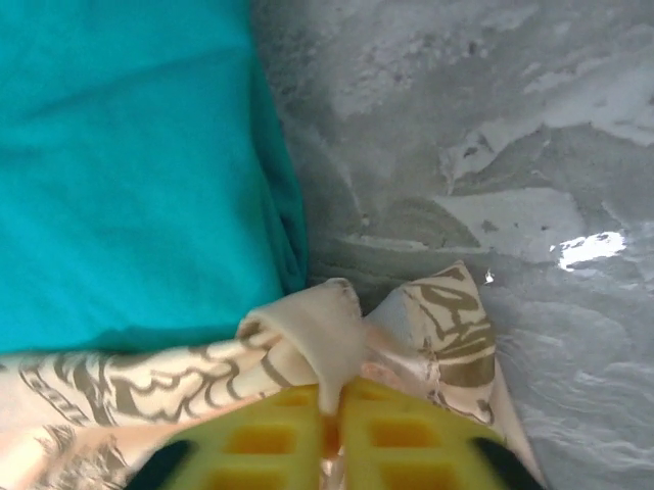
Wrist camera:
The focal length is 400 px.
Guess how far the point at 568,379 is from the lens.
11.3 cm
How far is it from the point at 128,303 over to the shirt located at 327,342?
5.2 cm
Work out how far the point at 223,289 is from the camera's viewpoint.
9.0 cm
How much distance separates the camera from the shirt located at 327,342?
8.5 cm
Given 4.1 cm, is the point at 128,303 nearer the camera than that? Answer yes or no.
no
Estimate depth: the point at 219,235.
8.5 cm
